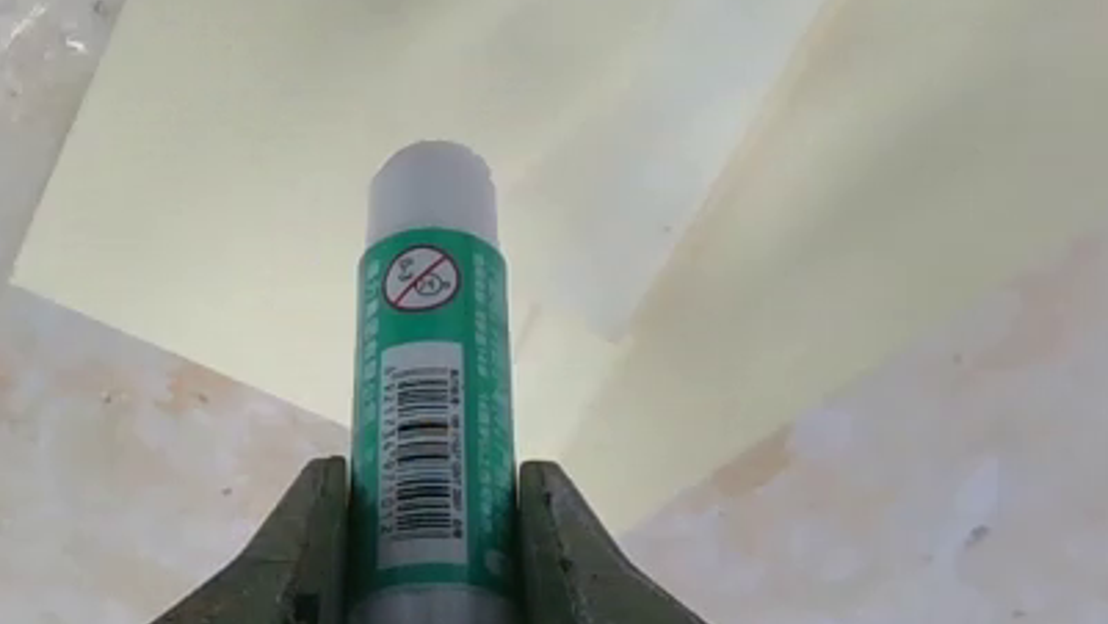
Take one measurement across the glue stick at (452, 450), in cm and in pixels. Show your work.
Actual size ~ 1.8 cm
Endpoints: (352, 450), (512, 450)
Apparent size = 512 - 352 = 160 px
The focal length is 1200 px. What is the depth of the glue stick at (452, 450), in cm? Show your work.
Depth = focal length * actual size / apparent size = 1200 * 1.8 / 160 = 13.5 cm
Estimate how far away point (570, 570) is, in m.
0.106
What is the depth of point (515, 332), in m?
0.234
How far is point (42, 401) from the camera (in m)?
0.230
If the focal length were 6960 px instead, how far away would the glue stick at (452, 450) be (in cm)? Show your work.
Depth = focal length * actual size / apparent size = 6960 * 1.8 / 160 = 78.3 cm
